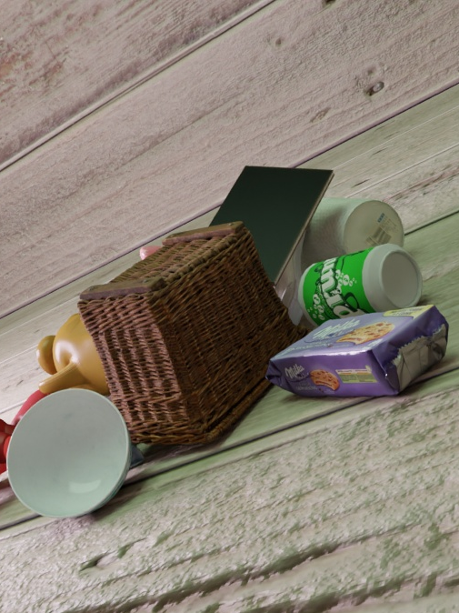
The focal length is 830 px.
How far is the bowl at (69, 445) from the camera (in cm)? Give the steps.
Opposite edges: (69, 388), (69, 518)
Physical size ≈ 14.5 cm
Size in pixels = 518 − 388 = 130 px
Distance from the camera = focal length × physical size ÷ size in pixels = 830 × 14.5 ÷ 130 = 92.6 cm
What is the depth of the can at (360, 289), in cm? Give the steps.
Opposite edges: (298, 295), (420, 271)
Physical size ≈ 14.8 cm
Size in pixels = √((420 − 298)² + (295 − 271)²) = 124 px
Distance from the camera = focal length × physical size ÷ size in pixels = 830 × 14.8 ÷ 124 = 99.1 cm
